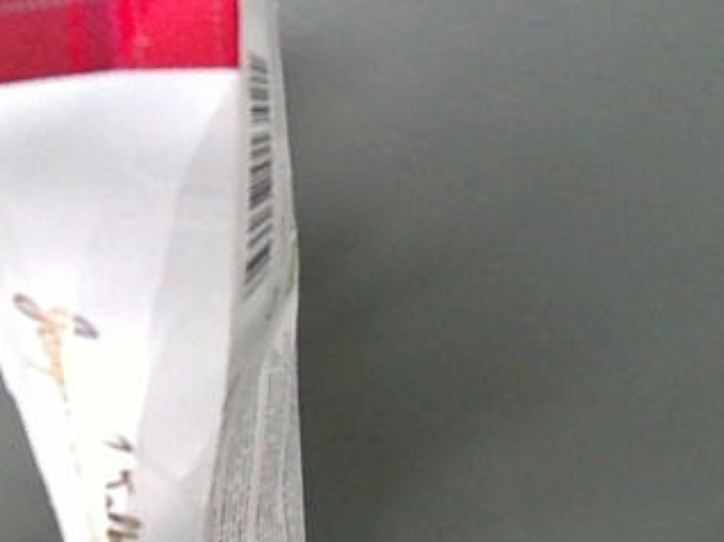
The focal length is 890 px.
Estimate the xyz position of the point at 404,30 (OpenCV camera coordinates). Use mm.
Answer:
(12, -71, 272)

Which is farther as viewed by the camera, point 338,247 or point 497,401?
point 497,401

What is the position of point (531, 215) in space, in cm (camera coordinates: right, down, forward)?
(5.3, -1.7, 29.1)

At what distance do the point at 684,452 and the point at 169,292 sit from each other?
26.1 centimetres

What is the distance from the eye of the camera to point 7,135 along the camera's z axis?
0.097 m

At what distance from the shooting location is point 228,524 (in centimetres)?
14.7

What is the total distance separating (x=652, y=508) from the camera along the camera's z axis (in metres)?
0.321

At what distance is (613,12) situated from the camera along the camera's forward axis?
28.3cm

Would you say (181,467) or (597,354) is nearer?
(181,467)

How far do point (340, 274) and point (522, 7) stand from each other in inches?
3.77

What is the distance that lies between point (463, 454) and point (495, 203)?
0.279 ft

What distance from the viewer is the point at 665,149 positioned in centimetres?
29.4

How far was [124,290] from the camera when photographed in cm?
10.1

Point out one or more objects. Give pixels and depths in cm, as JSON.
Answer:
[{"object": "red cookie box", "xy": [117, 272], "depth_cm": 10.1}]

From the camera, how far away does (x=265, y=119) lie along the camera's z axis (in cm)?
10.8

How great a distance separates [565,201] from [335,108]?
79 millimetres

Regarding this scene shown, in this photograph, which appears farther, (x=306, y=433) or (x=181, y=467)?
(x=306, y=433)

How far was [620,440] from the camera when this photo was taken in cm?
31.3
